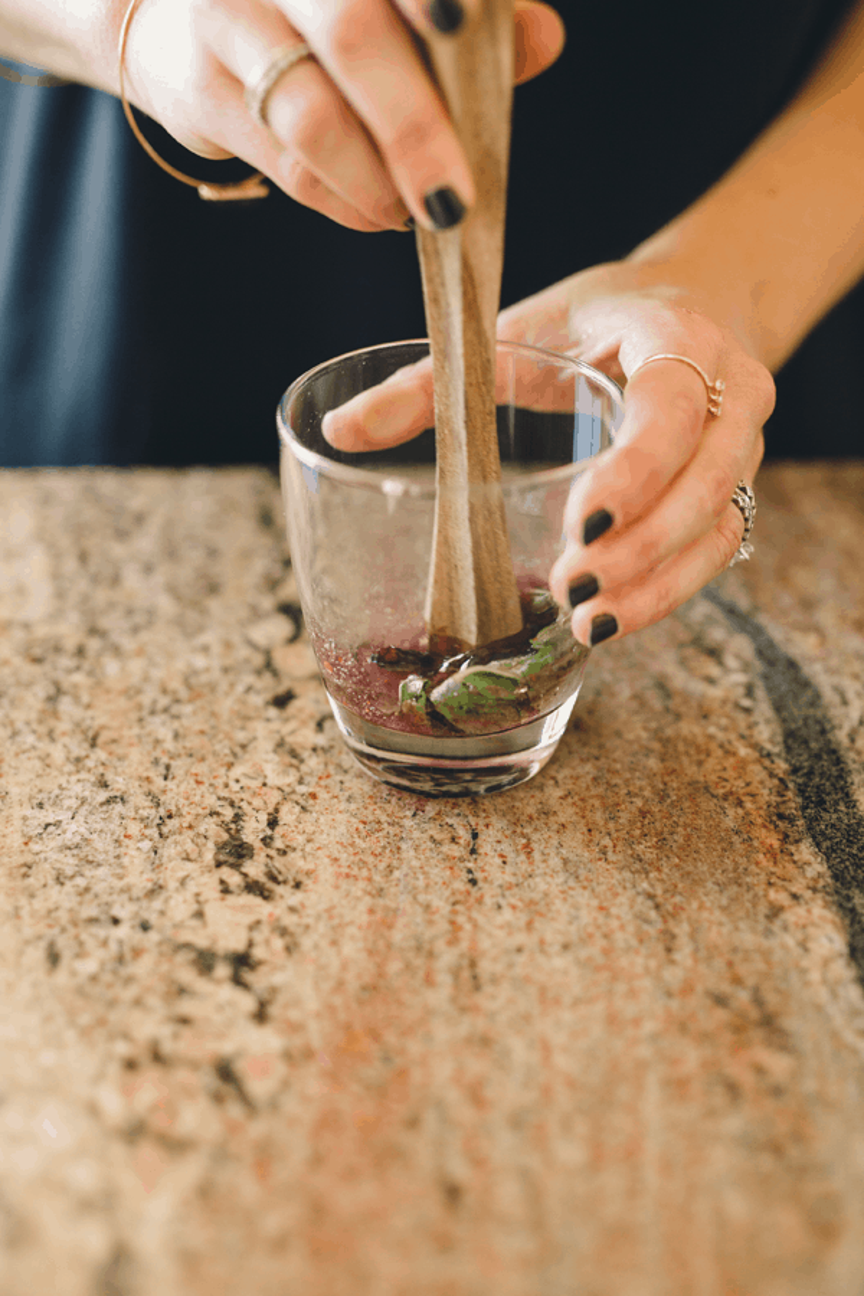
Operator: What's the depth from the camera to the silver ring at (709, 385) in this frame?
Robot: approximately 28.0 cm
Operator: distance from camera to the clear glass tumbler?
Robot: approximately 28.0 cm
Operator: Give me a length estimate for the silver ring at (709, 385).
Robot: approximately 1.9 cm
